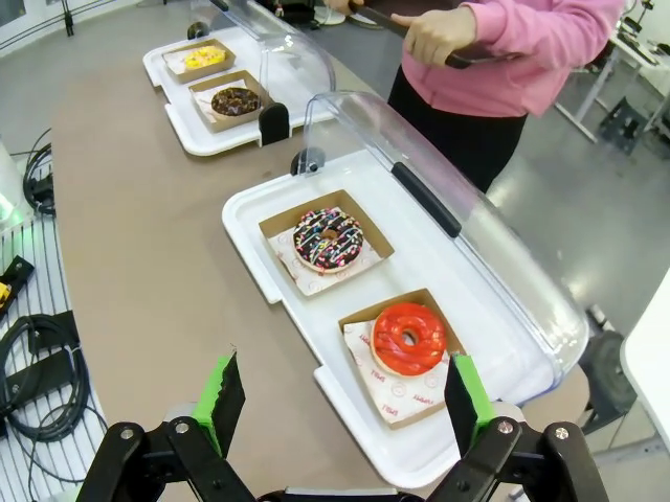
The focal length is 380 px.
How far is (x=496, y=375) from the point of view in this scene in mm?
457

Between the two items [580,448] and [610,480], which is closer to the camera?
[580,448]

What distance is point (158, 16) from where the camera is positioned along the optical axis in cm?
254.1

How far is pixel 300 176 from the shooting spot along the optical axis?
0.563 meters

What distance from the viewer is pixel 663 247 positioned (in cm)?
201.0

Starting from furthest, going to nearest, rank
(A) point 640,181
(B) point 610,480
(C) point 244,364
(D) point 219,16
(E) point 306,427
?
(A) point 640,181, (B) point 610,480, (D) point 219,16, (C) point 244,364, (E) point 306,427

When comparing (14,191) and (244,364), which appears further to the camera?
(14,191)

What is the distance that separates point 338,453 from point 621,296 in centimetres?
209.6

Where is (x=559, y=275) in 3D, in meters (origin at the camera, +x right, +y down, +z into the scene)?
(1.161, 0.084, 1.733)

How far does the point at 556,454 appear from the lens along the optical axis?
0.076 m

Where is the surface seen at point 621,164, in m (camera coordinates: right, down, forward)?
(2.378, -0.790, 2.451)

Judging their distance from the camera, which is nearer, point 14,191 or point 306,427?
point 306,427

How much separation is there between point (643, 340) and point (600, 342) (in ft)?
2.289

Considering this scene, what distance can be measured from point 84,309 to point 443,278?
50.9 cm

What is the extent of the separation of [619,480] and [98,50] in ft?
13.721

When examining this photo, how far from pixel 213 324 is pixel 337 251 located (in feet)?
0.605

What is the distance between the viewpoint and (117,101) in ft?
2.207

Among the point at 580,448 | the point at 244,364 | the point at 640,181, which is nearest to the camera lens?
the point at 580,448

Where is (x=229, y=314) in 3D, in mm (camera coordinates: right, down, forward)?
(-135, 70, 465)

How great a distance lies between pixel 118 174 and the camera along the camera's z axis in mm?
567

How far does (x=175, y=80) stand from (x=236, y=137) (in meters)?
0.289

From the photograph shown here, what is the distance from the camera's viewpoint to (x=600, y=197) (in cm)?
215.3

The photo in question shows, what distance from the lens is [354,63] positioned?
2.519 meters
